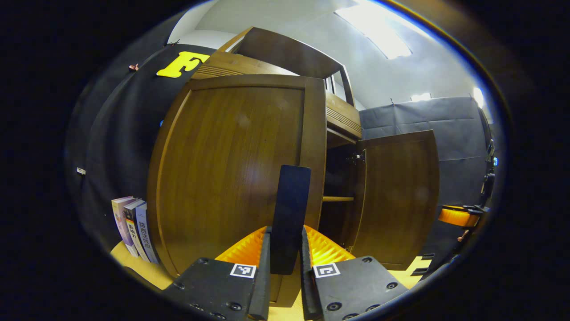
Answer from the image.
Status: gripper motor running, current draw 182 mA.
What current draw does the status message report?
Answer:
182 mA
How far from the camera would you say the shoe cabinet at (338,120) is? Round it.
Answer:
The camera is 41 centimeters from the shoe cabinet at (338,120).
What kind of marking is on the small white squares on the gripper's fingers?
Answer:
Black-and-white marker patterns
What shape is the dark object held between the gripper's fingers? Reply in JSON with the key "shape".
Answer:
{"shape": "rectangular"}
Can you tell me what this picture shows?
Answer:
A fisheye view from a gripper holding a dark, flat object in front of a brown wooden cabinet with an open door, with books standing to the left.
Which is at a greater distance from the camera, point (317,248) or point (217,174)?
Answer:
It's point (217,174).
